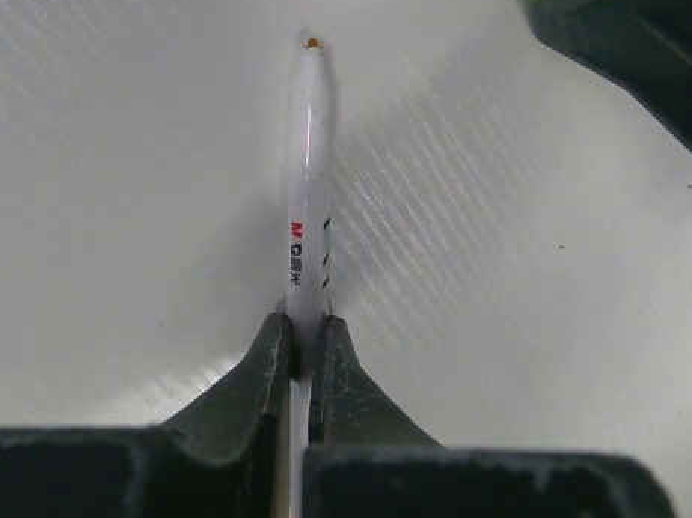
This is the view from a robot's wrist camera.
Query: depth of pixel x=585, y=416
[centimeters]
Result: 19.3 centimeters
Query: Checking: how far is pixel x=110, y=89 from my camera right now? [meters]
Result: 0.118 meters
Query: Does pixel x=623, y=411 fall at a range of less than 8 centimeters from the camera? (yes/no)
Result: no
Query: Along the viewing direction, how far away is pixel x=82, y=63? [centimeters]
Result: 11.5 centimeters
